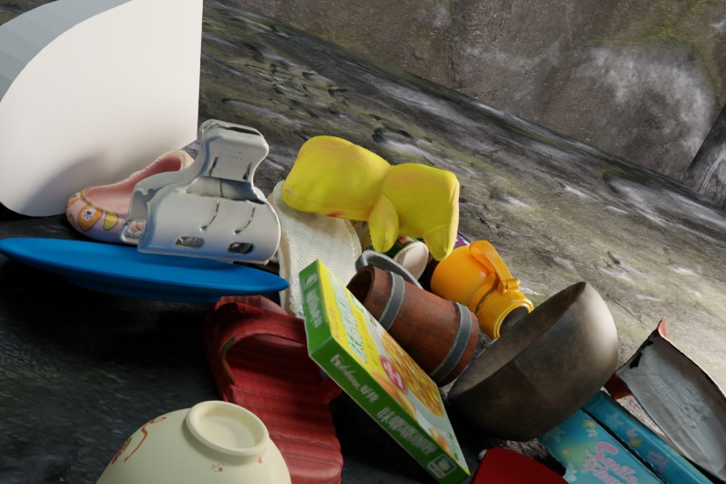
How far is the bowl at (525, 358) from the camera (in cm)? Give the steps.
Edge pixels: (466, 420), (608, 306)
Physical size across the line of sight ≈ 16.1 cm
Size in pixels = √((608 − 466)² + (420 − 306)²) = 182 px
Focal length ≈ 840 px
Depth = focal length × physical size ÷ size in pixels = 840 × 16.1 ÷ 182 = 74.3 cm
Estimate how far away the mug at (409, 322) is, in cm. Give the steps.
Edge pixels: (363, 253), (467, 364)
Physical size across the line of sight ≈ 14.1 cm
Size in pixels = √((467 − 363)² + (364 − 253)²) = 152 px
Depth = focal length × physical size ÷ size in pixels = 840 × 14.1 ÷ 152 = 77.9 cm
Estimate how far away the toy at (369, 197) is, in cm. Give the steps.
Edge pixels: (288, 172), (458, 225)
Physical size across the line of sight ≈ 19.2 cm
Size in pixels = √((458 − 288)² + (225 − 172)²) = 178 px
Depth = focal length × physical size ÷ size in pixels = 840 × 19.2 ÷ 178 = 90.6 cm
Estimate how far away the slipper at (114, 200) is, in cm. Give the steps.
Edge pixels: (66, 219), (197, 162)
Physical size across the line of sight ≈ 13.6 cm
Size in pixels = √((197 − 66)² + (219 − 162)²) = 143 px
Depth = focal length × physical size ÷ size in pixels = 840 × 13.6 ÷ 143 = 79.9 cm
